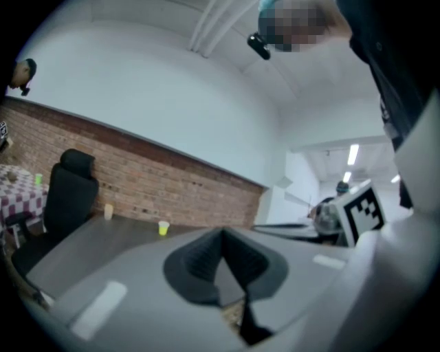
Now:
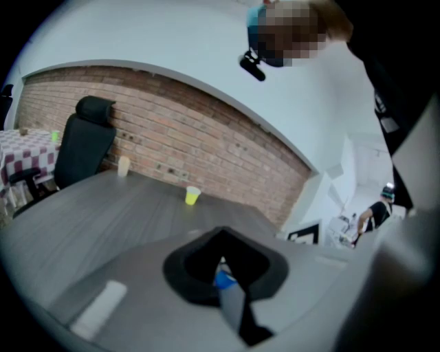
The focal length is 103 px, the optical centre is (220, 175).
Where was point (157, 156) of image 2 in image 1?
[132, 200]
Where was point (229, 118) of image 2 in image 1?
[184, 164]
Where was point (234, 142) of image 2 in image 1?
[190, 181]
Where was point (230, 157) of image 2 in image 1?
[190, 193]
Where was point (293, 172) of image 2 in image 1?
[246, 192]
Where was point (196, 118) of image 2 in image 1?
[159, 168]
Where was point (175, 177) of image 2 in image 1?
[148, 215]
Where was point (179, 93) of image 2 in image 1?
[144, 149]
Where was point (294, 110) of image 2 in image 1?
[235, 147]
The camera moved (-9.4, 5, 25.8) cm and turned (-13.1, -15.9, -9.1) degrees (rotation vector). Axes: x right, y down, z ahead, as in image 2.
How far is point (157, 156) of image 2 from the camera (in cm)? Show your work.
Same point in image 1: (132, 200)
Lens distortion: too large to triangulate
Depth by eye ≈ 59.2 cm
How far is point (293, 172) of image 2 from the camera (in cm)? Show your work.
Same point in image 1: (246, 192)
Lens distortion: too large to triangulate
Depth by eye ≈ 97.9 cm
